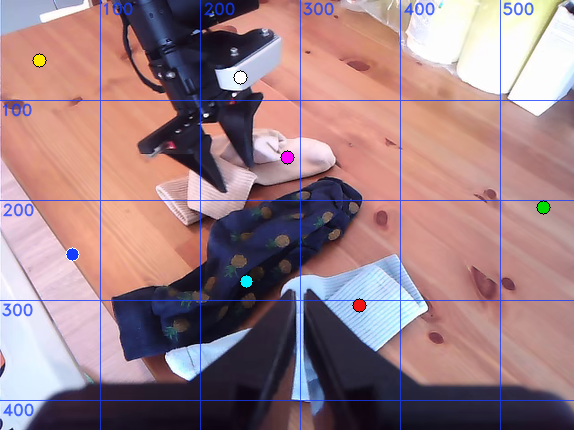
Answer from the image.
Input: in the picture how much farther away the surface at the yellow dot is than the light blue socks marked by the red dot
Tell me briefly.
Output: Looks like 26.2 centimeters.
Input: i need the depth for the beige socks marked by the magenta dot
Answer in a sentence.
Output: It's about 50.7 centimeters away.
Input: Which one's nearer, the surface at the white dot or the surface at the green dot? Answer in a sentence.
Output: The surface at the white dot is closer to the camera.
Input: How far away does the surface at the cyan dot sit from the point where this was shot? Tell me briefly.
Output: 39.6 centimeters.
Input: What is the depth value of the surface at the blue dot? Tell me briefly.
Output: 43.7 centimeters, roughly.
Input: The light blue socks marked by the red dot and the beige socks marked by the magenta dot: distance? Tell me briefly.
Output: Approximately 20.9 centimeters.
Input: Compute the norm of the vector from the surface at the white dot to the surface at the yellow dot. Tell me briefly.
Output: 51.2 centimeters or so.
